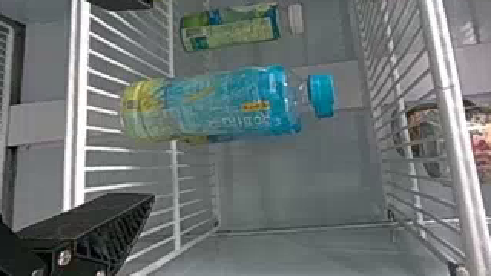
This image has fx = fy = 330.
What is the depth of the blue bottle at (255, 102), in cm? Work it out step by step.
True span ≈ 20.0 cm
Edge pixels: (122, 116), (333, 94)
Span in the image = √((333 − 122)² + (116 − 94)²) = 212 px
Distance from the camera = focal length × true span ÷ span in the image = 330 × 20.0 ÷ 212 = 31.1 cm
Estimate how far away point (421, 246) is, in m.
0.375
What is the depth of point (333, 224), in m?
0.544
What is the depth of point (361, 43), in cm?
58.9
